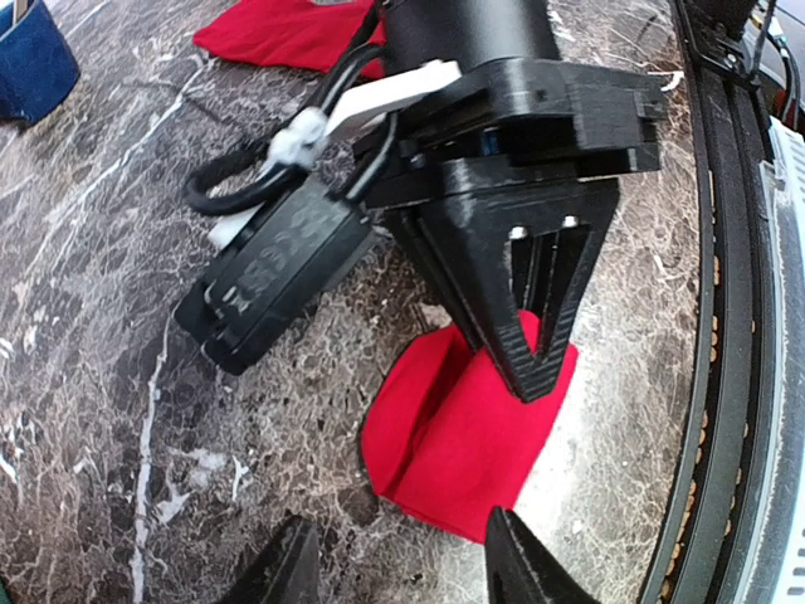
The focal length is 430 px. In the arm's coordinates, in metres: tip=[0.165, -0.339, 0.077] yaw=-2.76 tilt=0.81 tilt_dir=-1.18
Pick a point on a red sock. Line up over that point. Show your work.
Red sock: pixel (454, 446)
Where the gripper would land: (401, 511)
Error right in the image ≈ 0.017 m
Error up in the image ≈ 0.022 m
Image right, in the arm's axes = (cos(yaw), sin(yaw)) = (cos(-2.76), sin(-2.76)) = (-0.928, -0.372)
Image up, in the arm's axes = (-sin(yaw), cos(yaw)) = (0.372, -0.928)
Move = error right × image right + error up × image up = 0.017 × (-0.928, -0.372) + 0.022 × (0.372, -0.928) = (-0.008, -0.027) m
Target = tip + move = (0.165, -0.339) + (-0.008, -0.027) = (0.157, -0.366) m
Length of the move = √((-0.008)² + (-0.027)²) = 0.028 m
Lined up before the move (within 0.02 m)? 0.028 ≥ 0.02, so no
